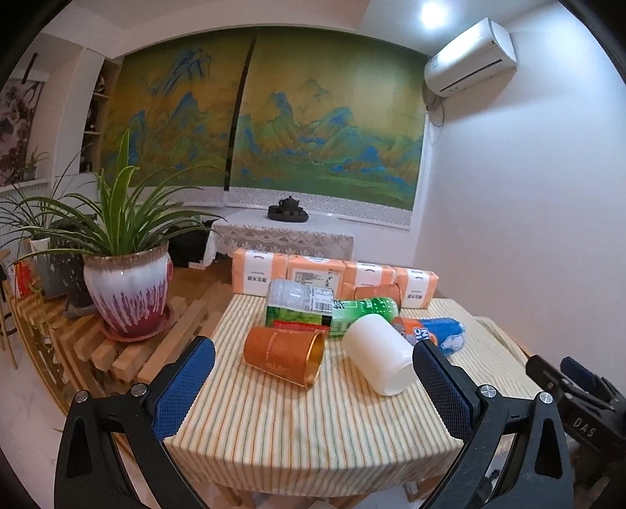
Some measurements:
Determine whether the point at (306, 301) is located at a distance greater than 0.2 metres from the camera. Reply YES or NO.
YES.
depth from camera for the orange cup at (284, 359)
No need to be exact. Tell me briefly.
Approximately 0.25 metres.
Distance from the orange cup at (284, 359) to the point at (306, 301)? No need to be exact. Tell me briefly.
Approximately 0.11 metres.
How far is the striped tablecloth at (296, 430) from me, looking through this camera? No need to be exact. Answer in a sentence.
I'd say 0.20 metres.
